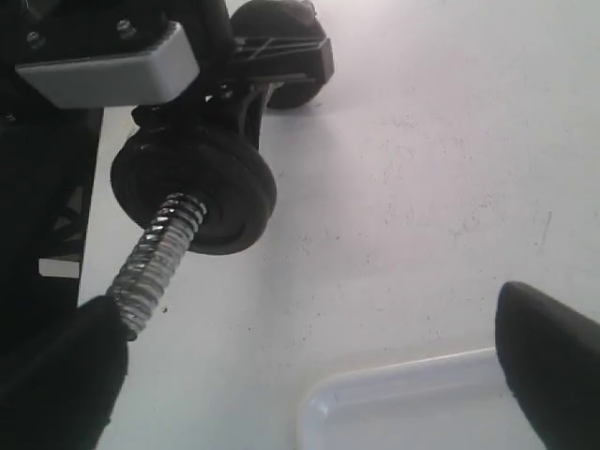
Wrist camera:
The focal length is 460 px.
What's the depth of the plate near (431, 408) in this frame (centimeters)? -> 31.2 cm
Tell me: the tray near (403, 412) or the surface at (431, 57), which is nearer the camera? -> The tray near (403, 412)
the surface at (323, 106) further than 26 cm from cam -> Yes
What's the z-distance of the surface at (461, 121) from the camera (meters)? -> 0.411 m
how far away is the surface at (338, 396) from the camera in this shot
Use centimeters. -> 32.6 cm
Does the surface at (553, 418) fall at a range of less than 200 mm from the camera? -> Yes
